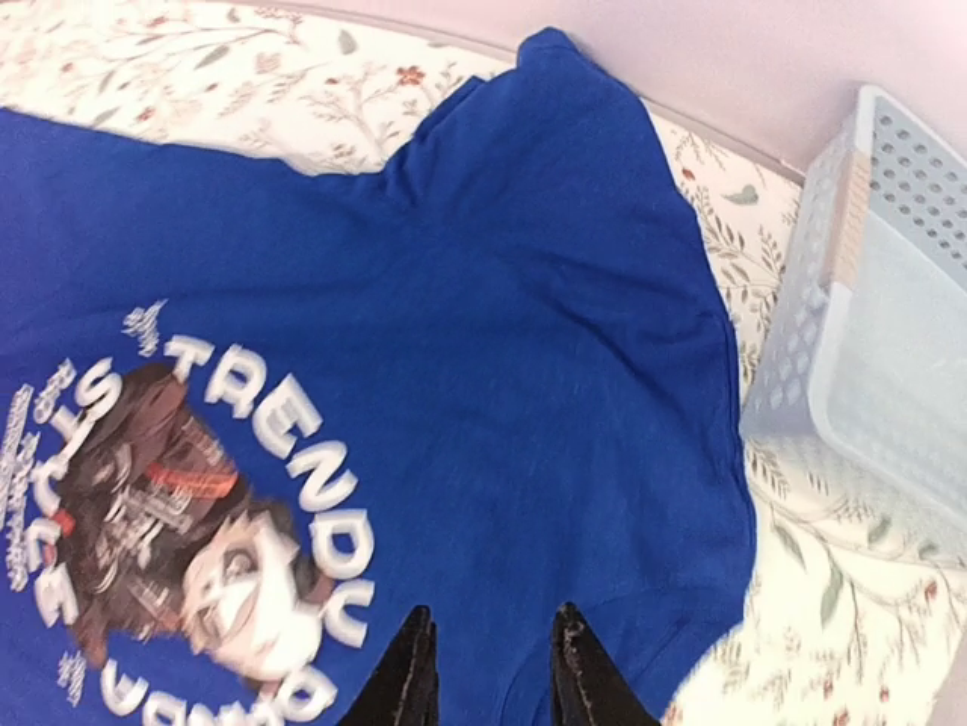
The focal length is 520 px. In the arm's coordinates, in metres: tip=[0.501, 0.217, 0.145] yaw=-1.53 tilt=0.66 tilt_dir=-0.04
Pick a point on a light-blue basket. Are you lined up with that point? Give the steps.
Light-blue basket: pixel (857, 394)
Spot straight below the gripper: (473, 540)
Error right in the image ≈ 0.227 m
Error up in the image ≈ 0.060 m
Image right, in the arm's axes = (cos(yaw), sin(yaw)) = (cos(-1.53), sin(-1.53)) = (0.041, -0.999)
Image up, in the arm's axes = (-sin(yaw), cos(yaw)) = (0.999, 0.041)
Move = error right × image right + error up × image up = 0.227 × (0.041, -0.999) + 0.060 × (0.999, 0.041) = (0.069, -0.224) m
Target = tip + move = (0.501, 0.217) + (0.069, -0.224) = (0.570, -0.007) m
Distance to move = √(0.069² + (-0.224)²) = 0.234 m
Lined up (within 0.02 m)? 0.234 ≥ 0.02, so no
